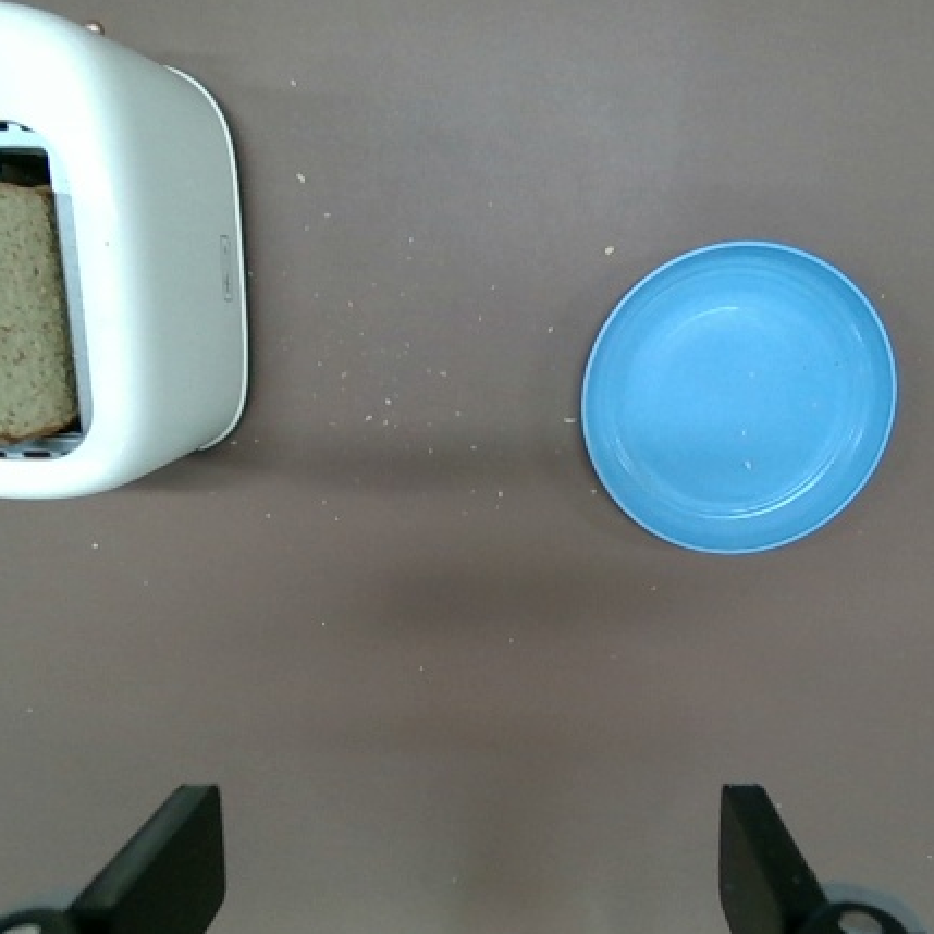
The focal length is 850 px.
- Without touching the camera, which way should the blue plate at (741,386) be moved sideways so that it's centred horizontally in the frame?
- Left
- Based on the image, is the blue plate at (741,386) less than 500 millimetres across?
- Yes
